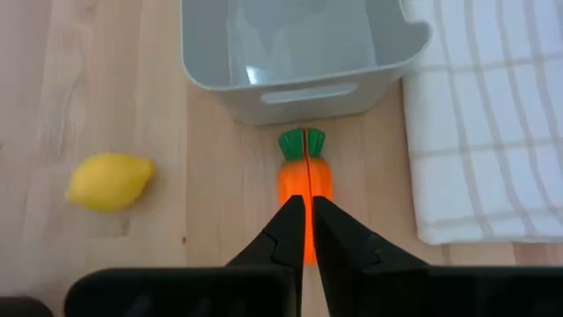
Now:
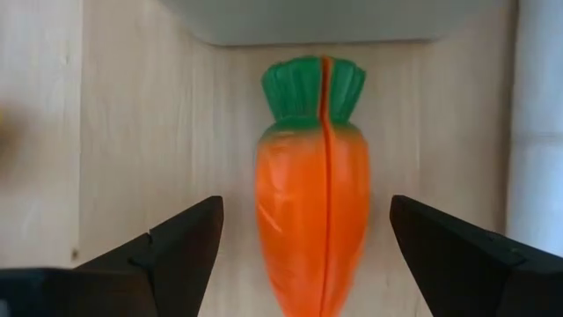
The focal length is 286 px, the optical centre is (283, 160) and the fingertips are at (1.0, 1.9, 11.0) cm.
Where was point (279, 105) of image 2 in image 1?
[286, 152]
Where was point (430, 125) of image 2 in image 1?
[367, 155]
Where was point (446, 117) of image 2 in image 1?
[375, 150]
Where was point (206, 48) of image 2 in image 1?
[248, 127]
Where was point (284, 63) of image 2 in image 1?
[287, 132]
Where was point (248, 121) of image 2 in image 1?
[272, 160]
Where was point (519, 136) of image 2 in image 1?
[410, 155]
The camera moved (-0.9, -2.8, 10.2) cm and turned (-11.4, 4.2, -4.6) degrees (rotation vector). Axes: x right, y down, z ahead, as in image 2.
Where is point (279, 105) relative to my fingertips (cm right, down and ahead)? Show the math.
Same point in image 1: (286, 152)
Lens distortion: small, but the parallax is too slight for a reliable depth
Depth ~ 9.7 cm
Right of the camera = (x - centre x) * depth / focal length = (279 - 283) * 9.7 / 286 = -0.1 cm
Down from the camera = (y - centre y) * depth / focal length = (105 - 160) * 9.7 / 286 = -1.9 cm
From the fingertips = (right, down, depth) - fingertips = (-0.1, -1.9, 9.7) - (1.0, 1.9, 11.0) = (-1.1, -3.8, -1.3) cm
Is that point where the fingertips would close? no
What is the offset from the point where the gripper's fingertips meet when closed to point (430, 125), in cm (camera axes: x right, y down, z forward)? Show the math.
Same point in image 1: (367, 155)
Lens distortion: small
Corrected for the turn = (367, 155) rotated by (11.4, -4.2, 4.6) degrees = (349, 104)
Shift in x = 349 - 430 = -81 px
Pixels from centre = 349 - 283 = 66 px
Depth = (focal length * move right - pixels from centre * move ahead) / shift = (286 * (-0.9) - 66 * 10.2) / (-81) = (-257.4 - 673.2) / (-81) = -930.6 / (-81) = 11.5 cm
Right of the camera = (x - centre x) * depth / focal length = (430 - 283) * 11.5 / 286 = 5.9 cm
Down from the camera = (y - centre y) * depth / focal length = (125 - 160) * 11.5 / 286 = -1.4 cm
From the fingertips = (right, down, depth) - fingertips = (5.9, -1.4, 11.5) - (1.0, 1.9, 11.0) = (4.9, -3.3, 0.5) cm
Is that point where the fingertips would close? no
